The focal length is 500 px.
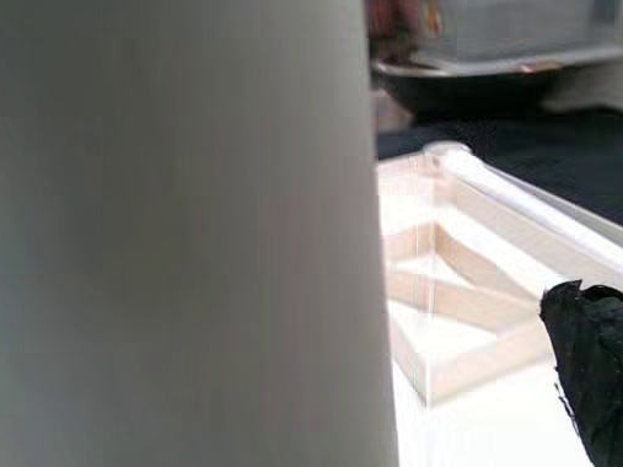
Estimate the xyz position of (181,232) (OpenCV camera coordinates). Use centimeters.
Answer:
(-1.8, 0.0, 6.8)

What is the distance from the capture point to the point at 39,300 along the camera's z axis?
6.9 centimetres

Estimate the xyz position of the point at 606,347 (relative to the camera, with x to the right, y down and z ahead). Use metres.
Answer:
(0.045, 0.017, 0.073)

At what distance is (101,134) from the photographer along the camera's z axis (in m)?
0.063

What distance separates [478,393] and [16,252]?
0.265m

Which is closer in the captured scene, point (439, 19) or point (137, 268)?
point (137, 268)

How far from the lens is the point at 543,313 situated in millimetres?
94

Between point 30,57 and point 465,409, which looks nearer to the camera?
point 30,57

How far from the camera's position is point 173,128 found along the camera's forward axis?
0.064m

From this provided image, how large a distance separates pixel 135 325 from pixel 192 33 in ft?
0.130

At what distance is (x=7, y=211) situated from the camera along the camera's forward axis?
0.066m

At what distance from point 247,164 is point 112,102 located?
0.018 m

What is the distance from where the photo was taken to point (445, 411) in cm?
26.7

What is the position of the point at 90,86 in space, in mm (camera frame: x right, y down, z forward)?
(-26, -17, 61)

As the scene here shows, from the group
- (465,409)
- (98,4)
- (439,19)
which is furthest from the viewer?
(439,19)

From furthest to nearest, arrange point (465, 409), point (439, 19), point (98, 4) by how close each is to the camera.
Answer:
point (439, 19), point (465, 409), point (98, 4)

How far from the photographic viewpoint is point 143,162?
2.54 inches

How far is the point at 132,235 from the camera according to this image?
0.067m

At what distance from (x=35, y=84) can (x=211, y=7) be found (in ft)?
0.074

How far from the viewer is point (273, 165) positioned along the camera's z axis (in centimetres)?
7.1

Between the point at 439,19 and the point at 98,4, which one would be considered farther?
the point at 439,19
